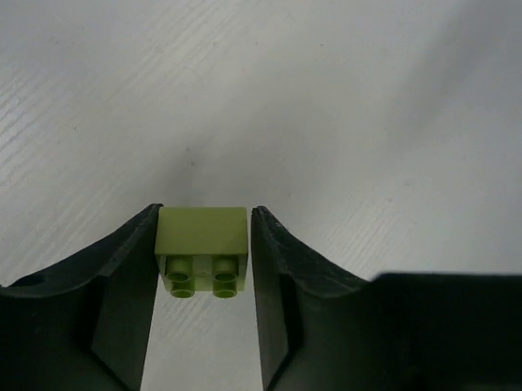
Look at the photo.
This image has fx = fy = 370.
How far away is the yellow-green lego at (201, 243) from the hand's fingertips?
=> 2.5 cm
